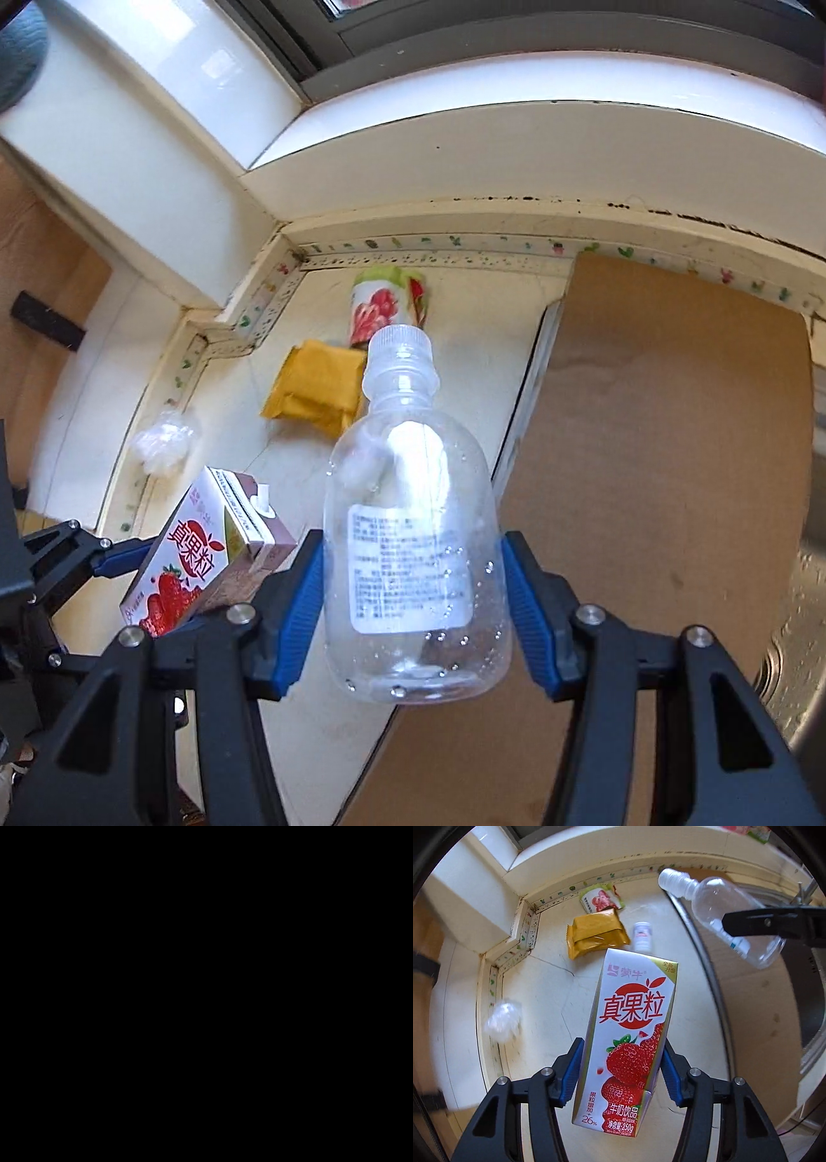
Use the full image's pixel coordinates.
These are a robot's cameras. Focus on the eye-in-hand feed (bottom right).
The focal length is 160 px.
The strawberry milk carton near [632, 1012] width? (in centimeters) About 5.0 centimeters.
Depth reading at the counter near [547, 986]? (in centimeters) It's 21.5 centimeters away.
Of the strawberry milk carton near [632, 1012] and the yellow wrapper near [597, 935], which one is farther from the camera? It's the yellow wrapper.
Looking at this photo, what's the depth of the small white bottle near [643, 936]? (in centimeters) Somewhere near 19.5 centimeters.
